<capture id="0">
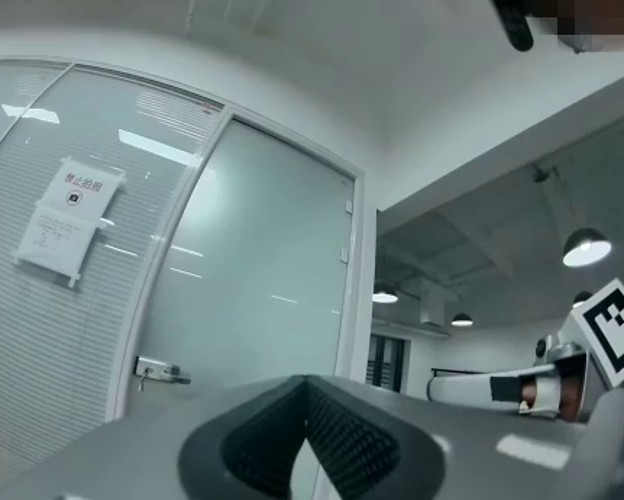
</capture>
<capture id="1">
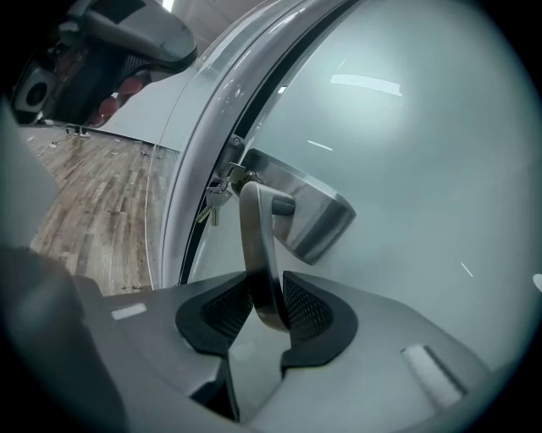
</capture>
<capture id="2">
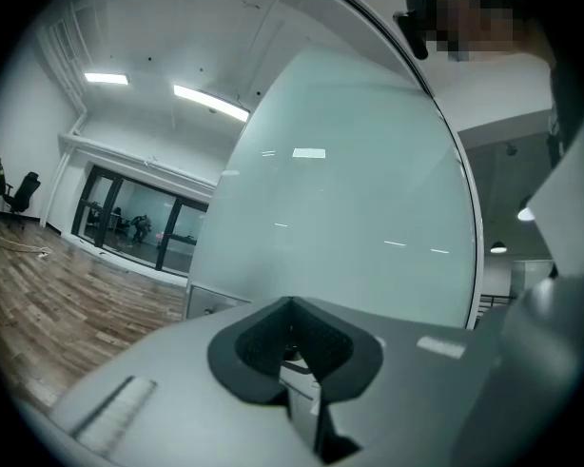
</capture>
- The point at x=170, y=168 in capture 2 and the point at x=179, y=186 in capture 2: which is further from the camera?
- The point at x=179, y=186 in capture 2
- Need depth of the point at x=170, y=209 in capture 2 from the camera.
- 243.2 centimeters
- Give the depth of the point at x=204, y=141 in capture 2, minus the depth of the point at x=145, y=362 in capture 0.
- 188.8 centimeters
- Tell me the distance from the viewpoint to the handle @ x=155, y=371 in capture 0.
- 57.9 centimeters
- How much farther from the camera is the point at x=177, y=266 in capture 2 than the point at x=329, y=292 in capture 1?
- 243.2 centimeters
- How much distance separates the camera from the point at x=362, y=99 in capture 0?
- 173.9 centimeters
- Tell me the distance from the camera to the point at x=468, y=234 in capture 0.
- 303.3 centimeters
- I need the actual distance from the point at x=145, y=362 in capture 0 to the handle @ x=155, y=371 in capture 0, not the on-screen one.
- 4.6 centimeters
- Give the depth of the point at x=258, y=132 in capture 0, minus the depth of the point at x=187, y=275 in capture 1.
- 84.6 centimeters
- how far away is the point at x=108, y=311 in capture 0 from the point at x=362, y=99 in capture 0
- 224.3 centimeters
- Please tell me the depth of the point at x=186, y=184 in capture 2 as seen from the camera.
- 239.2 centimeters
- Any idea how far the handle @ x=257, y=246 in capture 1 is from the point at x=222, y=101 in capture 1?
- 16.1 centimeters
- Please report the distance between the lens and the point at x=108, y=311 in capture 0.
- 54.9 centimeters
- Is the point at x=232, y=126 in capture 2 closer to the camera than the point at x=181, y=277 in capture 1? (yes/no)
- No
